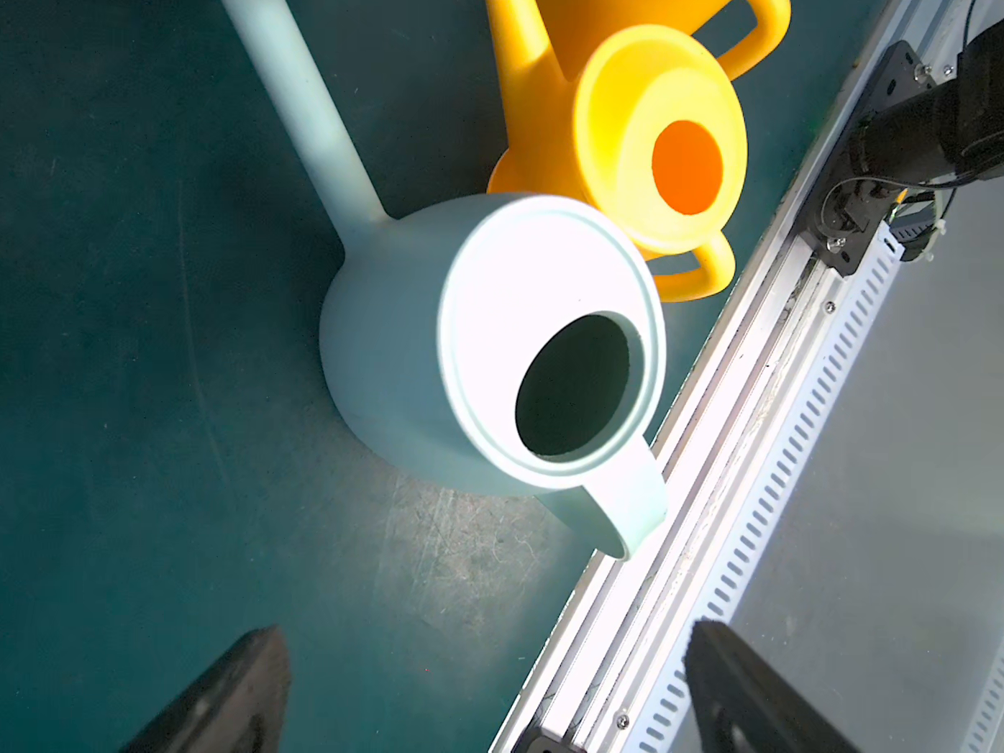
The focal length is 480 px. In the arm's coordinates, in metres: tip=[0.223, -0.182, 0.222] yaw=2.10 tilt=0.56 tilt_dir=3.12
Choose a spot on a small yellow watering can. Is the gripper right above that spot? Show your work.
Small yellow watering can: pixel (629, 137)
Going straight down, the gripper lands at: (382, 436)
Error right in the picture ≈ 0.089 m
Error up in the picture ≈ 0.133 m
Picture right, in the arm's axes = (cos(yaw), sin(yaw)) = (cos(2.10), sin(2.10)) = (-0.505, 0.863)
Picture up, in the arm's axes = (-sin(yaw), cos(yaw)) = (-0.863, -0.505)
Move = error right · picture right + error up · picture up = 0.089 · (-0.505, 0.863) + 0.133 · (-0.863, -0.505) = (-0.160, 0.010) m
Goal = tip + move = (0.223, -0.182) + (-0.160, 0.010) = (0.063, -0.172) m
Distance to move = √((-0.160)² + 0.010²) = 0.160 m
Lined up (within 0.02 m)? 0.160 ≥ 0.02, so no
